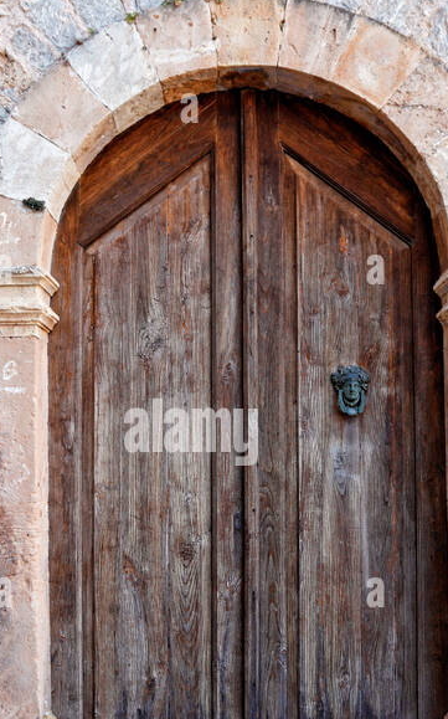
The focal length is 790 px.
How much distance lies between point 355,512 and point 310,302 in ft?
2.73

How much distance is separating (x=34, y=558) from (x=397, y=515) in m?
1.37

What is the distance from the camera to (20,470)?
9.02ft

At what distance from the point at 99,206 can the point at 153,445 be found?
0.97 metres

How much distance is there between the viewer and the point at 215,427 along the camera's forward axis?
3.04 m

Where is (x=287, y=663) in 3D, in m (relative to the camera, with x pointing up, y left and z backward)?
(-1.17, -0.24, -2.88)

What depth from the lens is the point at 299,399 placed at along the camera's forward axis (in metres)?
3.07

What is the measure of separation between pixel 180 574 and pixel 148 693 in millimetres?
478

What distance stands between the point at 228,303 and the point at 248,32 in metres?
0.95

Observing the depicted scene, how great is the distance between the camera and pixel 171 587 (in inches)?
115

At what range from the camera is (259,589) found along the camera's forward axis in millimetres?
2912

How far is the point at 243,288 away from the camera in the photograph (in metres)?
3.14

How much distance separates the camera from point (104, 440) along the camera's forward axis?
303 cm

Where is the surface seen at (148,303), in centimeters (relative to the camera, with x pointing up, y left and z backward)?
(20, 30, -313)

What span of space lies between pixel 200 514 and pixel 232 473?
0.20 meters

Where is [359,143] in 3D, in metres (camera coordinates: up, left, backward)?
(0.81, -0.52, -3.26)

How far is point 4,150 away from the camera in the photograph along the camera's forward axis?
117 inches

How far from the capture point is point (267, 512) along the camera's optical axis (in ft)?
9.75
